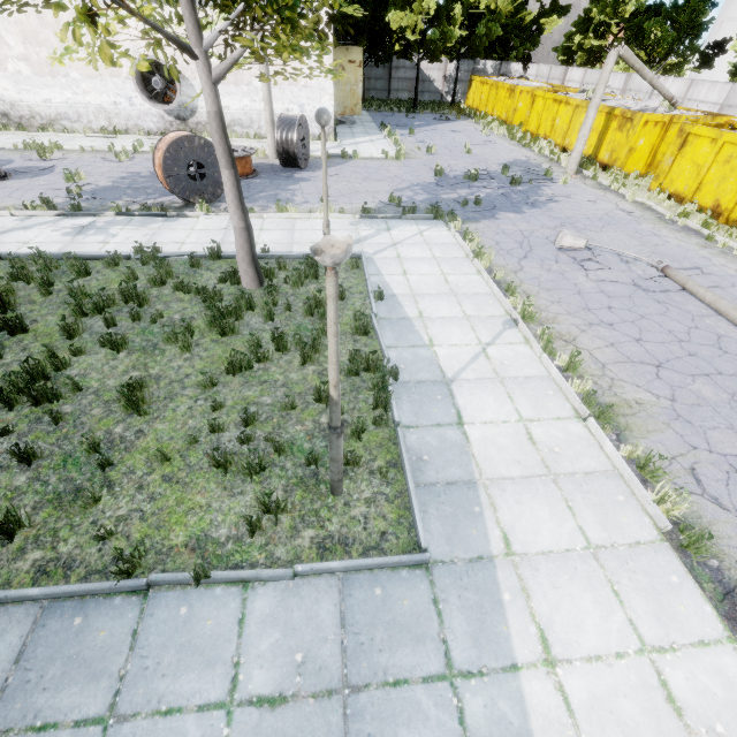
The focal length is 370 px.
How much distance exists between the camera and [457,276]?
955cm

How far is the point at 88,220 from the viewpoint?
1120 cm

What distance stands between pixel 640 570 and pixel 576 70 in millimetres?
41679

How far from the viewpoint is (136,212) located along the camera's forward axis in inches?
456

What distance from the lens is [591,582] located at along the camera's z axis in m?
4.13

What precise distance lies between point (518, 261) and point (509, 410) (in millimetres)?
6016

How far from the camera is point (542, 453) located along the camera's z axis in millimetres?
5441

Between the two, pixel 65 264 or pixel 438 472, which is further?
pixel 65 264

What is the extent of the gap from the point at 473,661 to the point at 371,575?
48.8 inches

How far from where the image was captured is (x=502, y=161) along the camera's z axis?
19.8 meters

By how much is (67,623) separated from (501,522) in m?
4.77

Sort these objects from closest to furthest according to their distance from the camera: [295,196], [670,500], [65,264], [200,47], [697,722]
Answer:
[697,722] < [670,500] < [200,47] < [65,264] < [295,196]

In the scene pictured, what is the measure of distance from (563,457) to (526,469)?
651 millimetres

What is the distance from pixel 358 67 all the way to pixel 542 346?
92.3 ft

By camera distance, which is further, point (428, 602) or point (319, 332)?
point (319, 332)

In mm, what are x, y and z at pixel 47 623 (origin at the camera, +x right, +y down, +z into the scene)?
(-3155, 2509, 3625)

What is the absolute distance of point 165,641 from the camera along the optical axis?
3.56 meters

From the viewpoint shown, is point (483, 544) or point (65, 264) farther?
point (65, 264)

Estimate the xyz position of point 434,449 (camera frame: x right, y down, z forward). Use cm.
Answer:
(97, 119, 540)

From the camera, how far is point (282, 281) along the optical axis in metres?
8.95

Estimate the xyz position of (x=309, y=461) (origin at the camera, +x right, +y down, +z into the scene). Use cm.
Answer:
(-81, 126, 501)

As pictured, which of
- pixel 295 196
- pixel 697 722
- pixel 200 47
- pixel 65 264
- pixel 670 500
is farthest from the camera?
pixel 295 196

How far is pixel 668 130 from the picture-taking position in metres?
17.2
